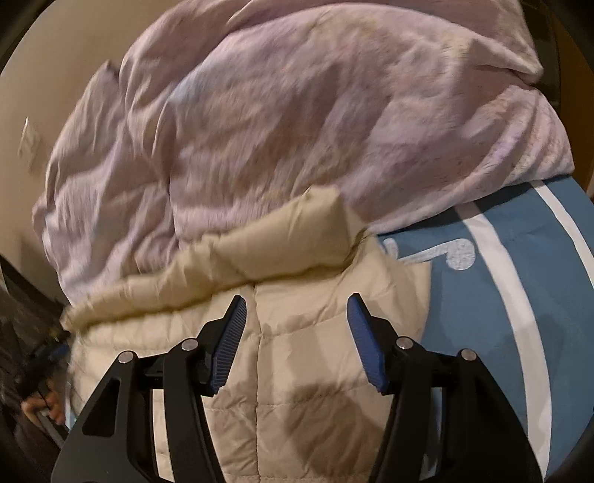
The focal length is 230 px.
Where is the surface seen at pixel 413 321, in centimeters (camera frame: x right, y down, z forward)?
(7.7, 5.3, 13.0)

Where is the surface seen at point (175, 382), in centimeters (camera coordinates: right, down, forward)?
(-3.8, 4.4, 5.4)

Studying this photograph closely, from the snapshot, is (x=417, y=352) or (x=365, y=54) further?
(x=365, y=54)

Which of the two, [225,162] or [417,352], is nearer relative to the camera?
[417,352]

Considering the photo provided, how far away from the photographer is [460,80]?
9.5 centimetres

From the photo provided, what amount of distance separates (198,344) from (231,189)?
172 millimetres

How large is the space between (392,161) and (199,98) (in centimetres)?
16.7

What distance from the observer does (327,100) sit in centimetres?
14.0

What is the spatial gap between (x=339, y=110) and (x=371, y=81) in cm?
3.3

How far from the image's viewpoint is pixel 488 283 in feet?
0.462

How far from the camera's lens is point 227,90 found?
0.478 feet

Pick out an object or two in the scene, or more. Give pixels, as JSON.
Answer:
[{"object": "rolled collar", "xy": [260, 256]}, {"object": "blue sheet", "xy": [501, 297]}]

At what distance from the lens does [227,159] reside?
0.193m

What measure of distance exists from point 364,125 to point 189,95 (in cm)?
14.6

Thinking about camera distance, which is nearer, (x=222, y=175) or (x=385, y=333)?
(x=385, y=333)

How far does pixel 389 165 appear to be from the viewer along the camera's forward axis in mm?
161

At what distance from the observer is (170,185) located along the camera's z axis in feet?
0.866

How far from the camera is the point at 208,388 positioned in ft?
0.200
